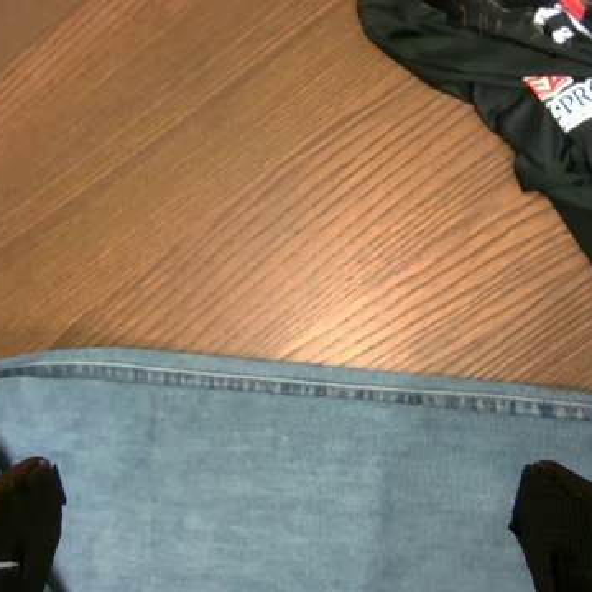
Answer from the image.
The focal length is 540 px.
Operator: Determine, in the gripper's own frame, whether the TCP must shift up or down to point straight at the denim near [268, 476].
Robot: Down.
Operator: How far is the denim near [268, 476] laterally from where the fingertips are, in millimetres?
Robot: Left: 15 mm.
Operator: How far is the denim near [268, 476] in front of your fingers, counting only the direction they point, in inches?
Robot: 8.5 in.
